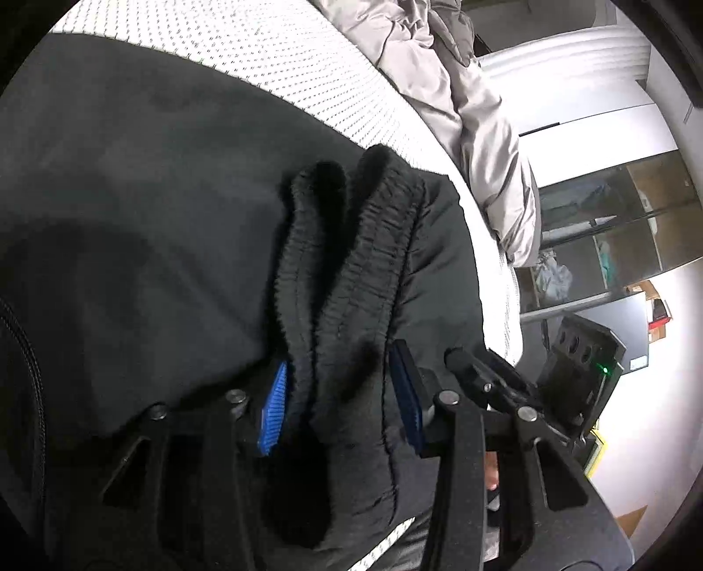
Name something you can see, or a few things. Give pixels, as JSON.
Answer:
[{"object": "glass-fronted shelves", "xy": [615, 219]}]

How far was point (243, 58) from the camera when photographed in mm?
139

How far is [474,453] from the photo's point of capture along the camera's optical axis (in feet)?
0.160

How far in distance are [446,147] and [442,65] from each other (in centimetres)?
19.2

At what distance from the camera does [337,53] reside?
26.8 cm

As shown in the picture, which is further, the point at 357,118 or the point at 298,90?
the point at 357,118

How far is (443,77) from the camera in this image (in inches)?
16.26

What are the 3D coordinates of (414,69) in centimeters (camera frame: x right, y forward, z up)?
(12.7, 37.7, 37.9)

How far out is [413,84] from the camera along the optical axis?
397 mm

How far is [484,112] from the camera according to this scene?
468 mm

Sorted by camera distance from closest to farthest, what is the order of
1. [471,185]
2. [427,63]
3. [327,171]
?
[327,171] < [427,63] < [471,185]

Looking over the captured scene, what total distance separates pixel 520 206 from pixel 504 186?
0.249 ft

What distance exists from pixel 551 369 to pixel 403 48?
517 mm

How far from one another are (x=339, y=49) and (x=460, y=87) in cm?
32.5

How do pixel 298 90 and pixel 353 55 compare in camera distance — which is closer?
pixel 298 90

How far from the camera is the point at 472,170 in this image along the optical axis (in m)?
0.553

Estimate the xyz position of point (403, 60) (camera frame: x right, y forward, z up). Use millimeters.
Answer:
(104, 360, 385)

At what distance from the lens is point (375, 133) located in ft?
0.903
